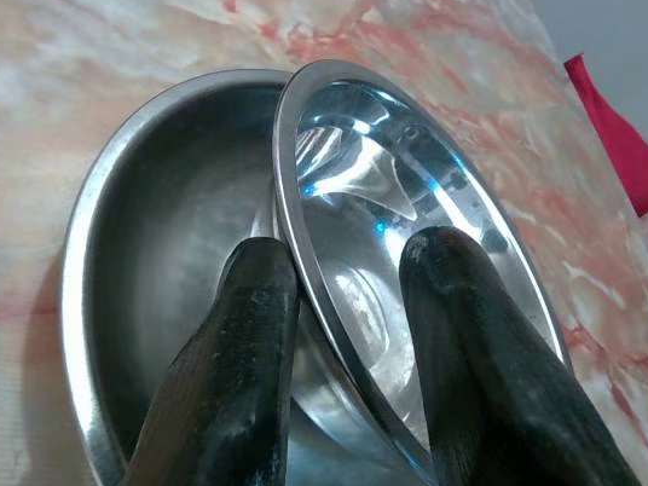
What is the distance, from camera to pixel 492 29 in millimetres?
486

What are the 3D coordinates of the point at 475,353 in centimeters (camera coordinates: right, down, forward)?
(2.0, 1.5, 6.5)

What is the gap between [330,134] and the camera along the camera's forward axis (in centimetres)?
17.0

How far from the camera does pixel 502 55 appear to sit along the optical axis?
464mm

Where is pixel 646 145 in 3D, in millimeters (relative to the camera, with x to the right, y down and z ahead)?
(584, -177, 876)

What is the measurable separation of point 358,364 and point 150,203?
7.9 cm

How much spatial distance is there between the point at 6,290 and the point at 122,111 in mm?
76

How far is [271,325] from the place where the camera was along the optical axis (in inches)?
2.79

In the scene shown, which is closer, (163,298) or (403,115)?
(163,298)

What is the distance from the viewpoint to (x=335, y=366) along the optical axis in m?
0.097

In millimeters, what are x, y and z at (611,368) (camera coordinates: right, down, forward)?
(175, 76, 297)

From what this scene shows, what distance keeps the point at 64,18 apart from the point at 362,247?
13.9 cm

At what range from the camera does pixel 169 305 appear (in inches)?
5.38

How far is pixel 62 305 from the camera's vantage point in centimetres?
10.1

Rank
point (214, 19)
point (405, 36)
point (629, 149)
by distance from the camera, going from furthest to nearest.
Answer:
point (629, 149), point (405, 36), point (214, 19)

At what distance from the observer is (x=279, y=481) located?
0.202ft

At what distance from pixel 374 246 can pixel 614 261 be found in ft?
0.940

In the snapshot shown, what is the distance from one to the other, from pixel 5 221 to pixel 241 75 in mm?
90

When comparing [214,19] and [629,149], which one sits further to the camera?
[629,149]

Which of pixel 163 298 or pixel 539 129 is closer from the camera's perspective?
pixel 163 298

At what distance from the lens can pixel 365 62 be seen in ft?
0.957

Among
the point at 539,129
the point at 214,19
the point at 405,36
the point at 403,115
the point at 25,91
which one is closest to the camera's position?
the point at 25,91

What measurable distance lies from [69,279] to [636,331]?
0.372 metres
